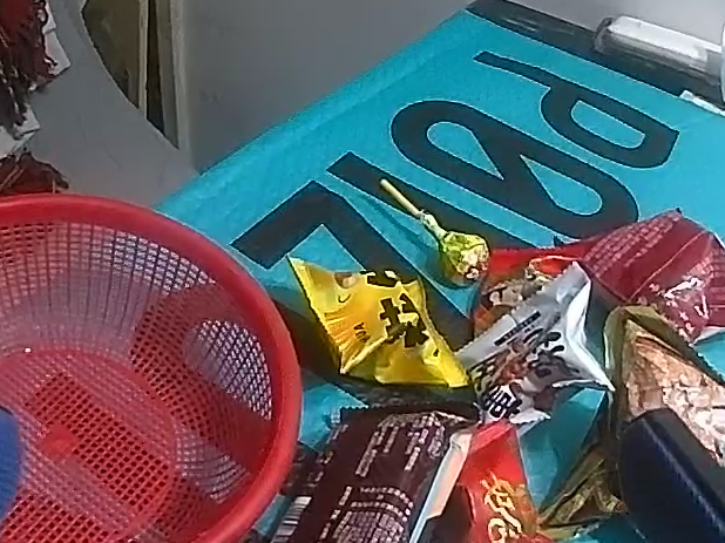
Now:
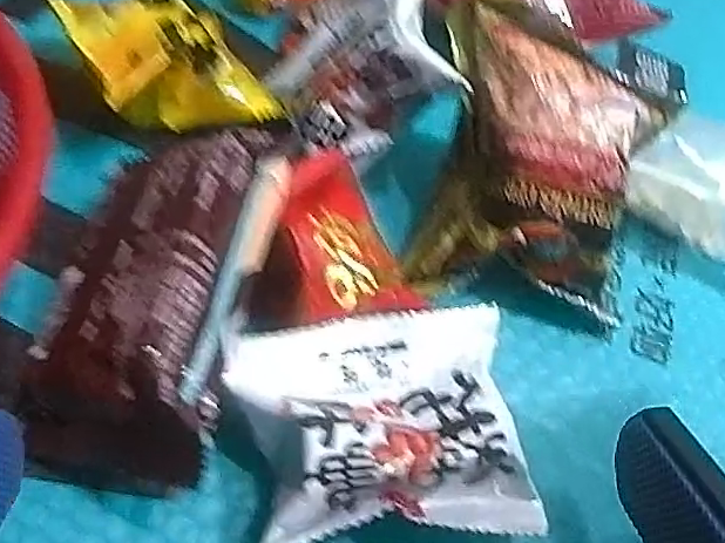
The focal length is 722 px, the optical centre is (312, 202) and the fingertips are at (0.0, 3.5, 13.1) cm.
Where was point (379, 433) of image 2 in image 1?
out of view
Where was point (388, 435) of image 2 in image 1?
out of view
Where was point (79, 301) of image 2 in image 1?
[307, 520]
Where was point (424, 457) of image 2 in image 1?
out of view
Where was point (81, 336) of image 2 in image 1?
out of view
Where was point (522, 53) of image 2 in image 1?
[656, 363]
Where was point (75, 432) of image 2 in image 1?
out of view
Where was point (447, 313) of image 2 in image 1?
out of view
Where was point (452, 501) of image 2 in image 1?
out of view
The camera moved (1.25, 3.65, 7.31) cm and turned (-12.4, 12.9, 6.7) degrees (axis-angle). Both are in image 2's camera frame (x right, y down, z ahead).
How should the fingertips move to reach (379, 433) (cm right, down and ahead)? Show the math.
In image 1: out of view, so can't triangulate
Depth by eye ≈ 15.8 cm
Right of the camera ≈ 1.5 cm
Down from the camera ≈ 5.3 cm
Offset = (right, down, depth) - fingertips = (1.5, 5.3, 15.8) - (0.0, 3.5, 13.1) = (1.5, 1.8, 2.7) cm
Between the fingers? no
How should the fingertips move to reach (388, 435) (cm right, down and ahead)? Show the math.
In image 1: out of view, so can't triangulate
Depth by eye ≈ 15.8 cm
Right of the camera ≈ 1.7 cm
Down from the camera ≈ 5.3 cm
Offset = (right, down, depth) - fingertips = (1.7, 5.3, 15.8) - (0.0, 3.5, 13.1) = (1.7, 1.8, 2.7) cm
Between the fingers? no
